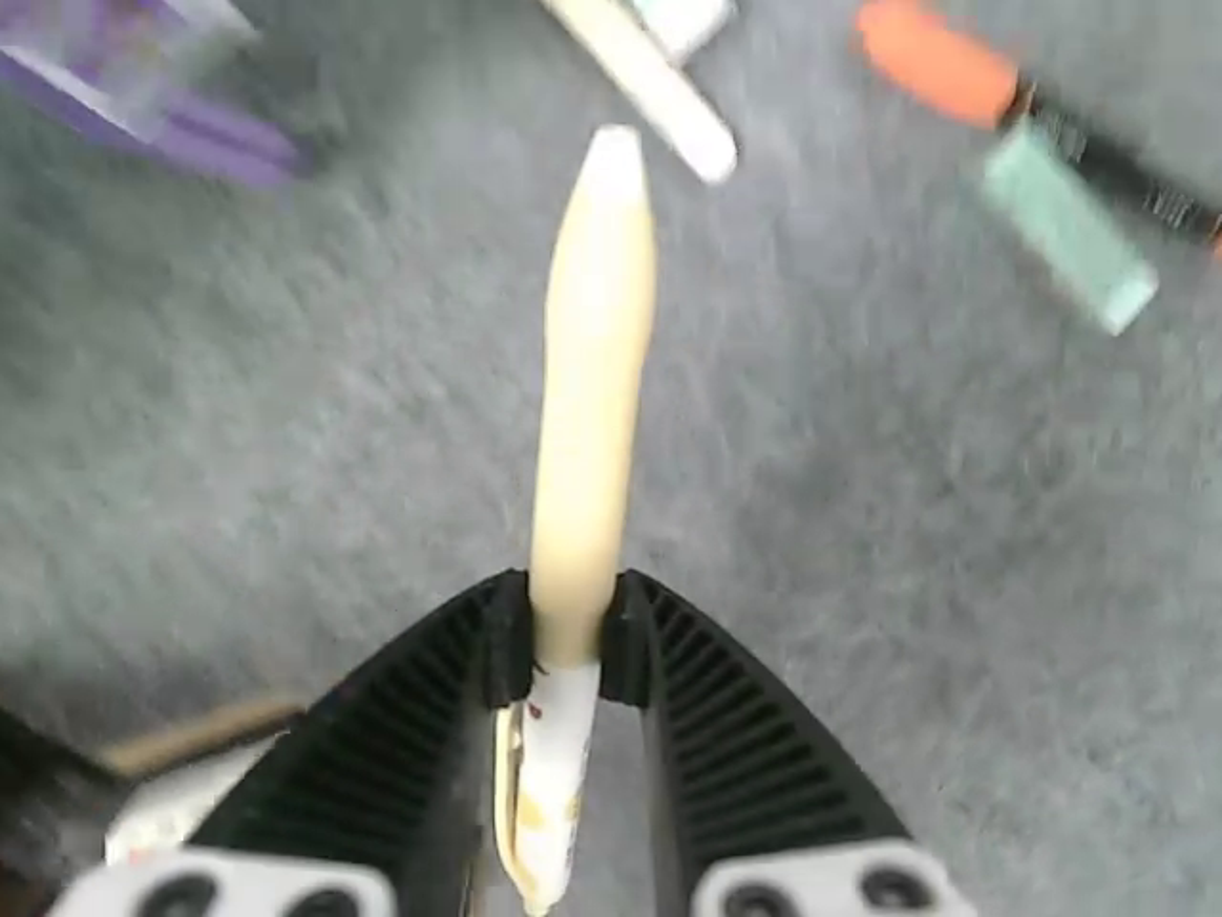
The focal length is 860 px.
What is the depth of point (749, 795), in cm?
8.9
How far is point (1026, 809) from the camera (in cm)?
29.1
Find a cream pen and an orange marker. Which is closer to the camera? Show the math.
Cream pen: at (604, 258), depth ≈ 10.0 cm
Orange marker: at (957, 75), depth ≈ 21.6 cm
Compare the depths: 10.0 < 21.6
Closer: cream pen
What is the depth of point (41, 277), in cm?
21.7
